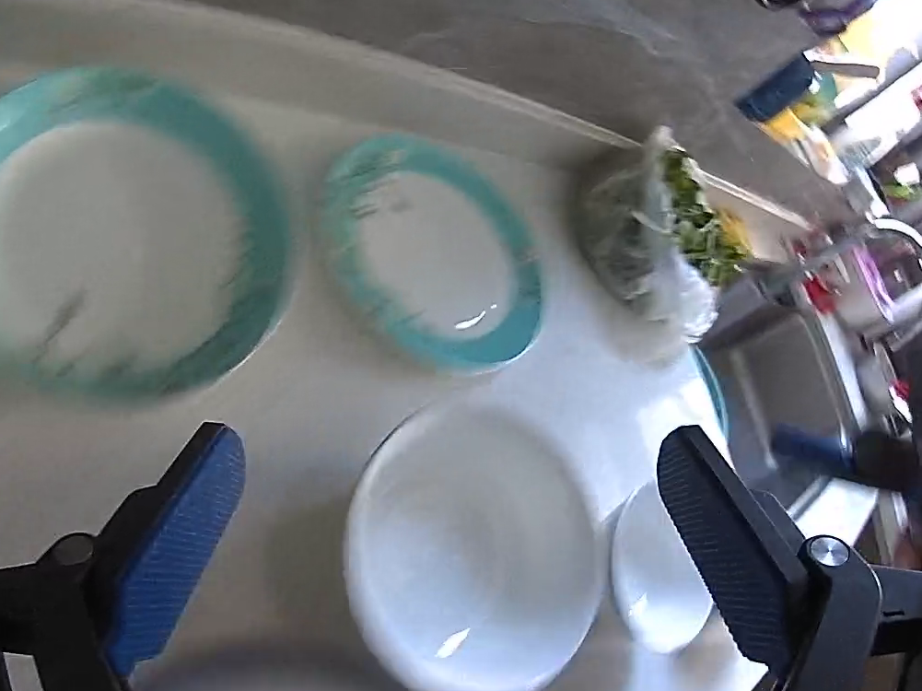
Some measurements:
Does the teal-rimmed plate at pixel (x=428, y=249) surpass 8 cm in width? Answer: Yes.
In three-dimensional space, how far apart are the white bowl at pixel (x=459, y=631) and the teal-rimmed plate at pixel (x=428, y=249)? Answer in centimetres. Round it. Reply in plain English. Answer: I'd say 28 cm.
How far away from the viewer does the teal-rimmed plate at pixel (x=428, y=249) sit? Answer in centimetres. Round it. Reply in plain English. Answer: Roughly 45 cm.
